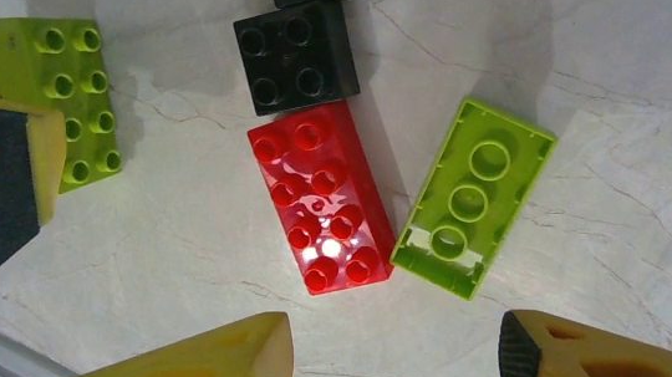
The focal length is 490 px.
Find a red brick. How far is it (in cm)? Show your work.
Position in the image: (320, 199)
Edges: (295, 113), (358, 286)
Apparent size = √((358 - 295)² + (286 - 113)²) = 184 px
Actual size ≈ 6.2 cm
Distance = focal length × actual size / apparent size = 490 × 6.2 / 184 = 16.5 cm
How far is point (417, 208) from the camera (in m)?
0.16
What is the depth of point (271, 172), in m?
0.17
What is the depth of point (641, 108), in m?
0.15
